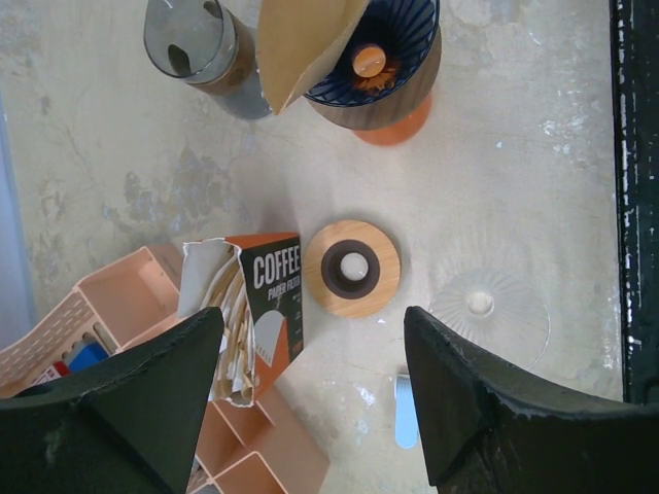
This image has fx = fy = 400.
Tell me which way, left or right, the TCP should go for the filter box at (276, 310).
left

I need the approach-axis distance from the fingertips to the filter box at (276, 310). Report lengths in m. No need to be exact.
0.13

